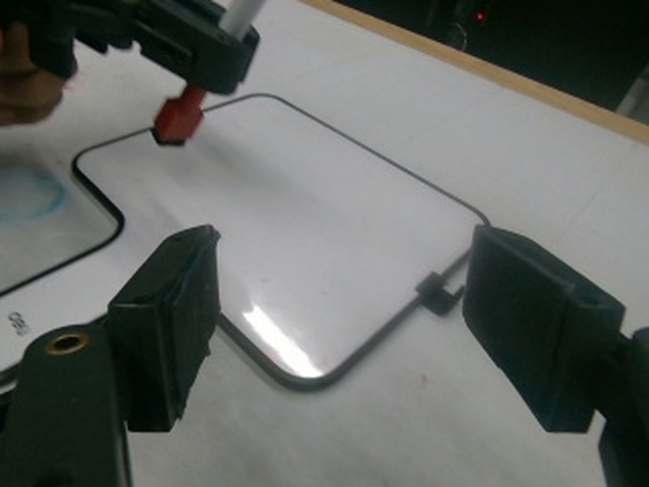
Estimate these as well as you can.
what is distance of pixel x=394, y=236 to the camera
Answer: 238 mm or so.
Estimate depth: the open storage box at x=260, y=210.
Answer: No open storage box in view, so I can't say.
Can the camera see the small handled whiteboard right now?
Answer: yes
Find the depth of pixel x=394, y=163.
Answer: About 291 mm.
